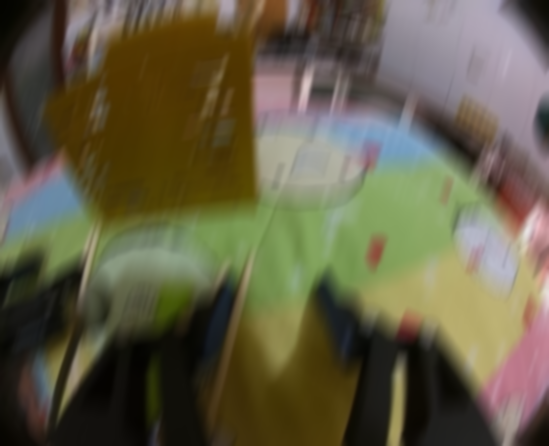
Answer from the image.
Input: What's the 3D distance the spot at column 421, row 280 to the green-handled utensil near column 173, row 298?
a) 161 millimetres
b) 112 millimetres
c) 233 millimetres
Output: a
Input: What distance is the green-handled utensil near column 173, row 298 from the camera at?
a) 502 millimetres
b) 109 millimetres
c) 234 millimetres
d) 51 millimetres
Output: b
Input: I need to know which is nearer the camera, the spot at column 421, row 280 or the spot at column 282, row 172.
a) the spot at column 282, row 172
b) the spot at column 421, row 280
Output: b
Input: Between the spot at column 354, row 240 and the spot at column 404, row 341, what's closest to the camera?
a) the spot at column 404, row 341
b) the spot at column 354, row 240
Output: a
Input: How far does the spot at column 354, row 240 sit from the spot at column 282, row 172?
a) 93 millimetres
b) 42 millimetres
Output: a
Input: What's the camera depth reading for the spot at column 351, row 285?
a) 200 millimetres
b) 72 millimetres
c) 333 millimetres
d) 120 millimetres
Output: d
